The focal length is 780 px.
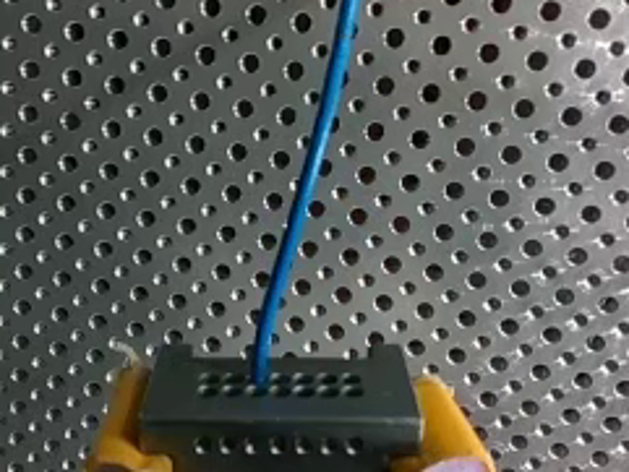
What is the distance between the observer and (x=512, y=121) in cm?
35.0

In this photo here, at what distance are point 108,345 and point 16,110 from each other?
124 mm

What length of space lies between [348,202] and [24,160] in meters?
0.156

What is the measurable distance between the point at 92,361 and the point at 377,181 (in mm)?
175

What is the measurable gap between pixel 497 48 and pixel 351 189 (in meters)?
0.086

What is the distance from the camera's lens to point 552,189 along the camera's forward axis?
35.7 centimetres

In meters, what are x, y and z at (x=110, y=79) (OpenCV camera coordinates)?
(-0.093, -0.072, 0.360)

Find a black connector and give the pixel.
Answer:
(283,402)

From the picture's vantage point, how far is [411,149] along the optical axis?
0.357 meters

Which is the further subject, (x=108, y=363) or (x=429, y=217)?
(x=108, y=363)

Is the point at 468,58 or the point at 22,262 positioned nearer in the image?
the point at 468,58

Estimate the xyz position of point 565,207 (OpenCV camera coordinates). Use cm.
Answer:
(11.1, -1.2, 35.9)

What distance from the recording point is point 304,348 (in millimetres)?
390

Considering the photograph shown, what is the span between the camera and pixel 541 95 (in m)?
0.346

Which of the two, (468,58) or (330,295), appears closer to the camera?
(468,58)

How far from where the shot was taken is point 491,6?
33.8 centimetres

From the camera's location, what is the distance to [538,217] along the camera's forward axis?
0.361m

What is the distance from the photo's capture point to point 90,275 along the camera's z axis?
1.270 feet
